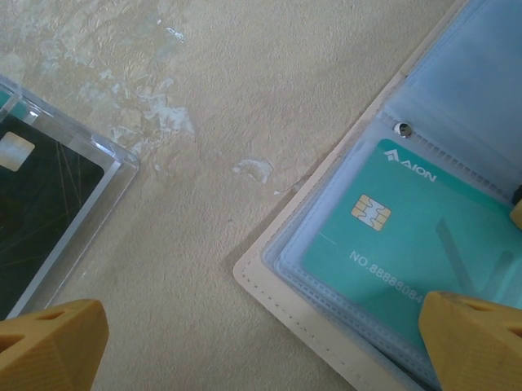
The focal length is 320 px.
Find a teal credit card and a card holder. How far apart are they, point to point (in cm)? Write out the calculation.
Teal credit card: at (410, 231), depth ~ 10.2 cm
Card holder: at (457, 98), depth ~ 11.6 cm
Offset across the image ~ 5.3 cm
Depth offset = 11.6 - 10.2 = 1.4 cm
Distance = sqrt(offset across the image**2 + depth offset**2) = sqrt(5.3**2 + 1.4**2) = 5.5 cm
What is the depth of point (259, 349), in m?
0.108
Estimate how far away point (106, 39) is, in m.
0.153
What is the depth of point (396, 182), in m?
0.107
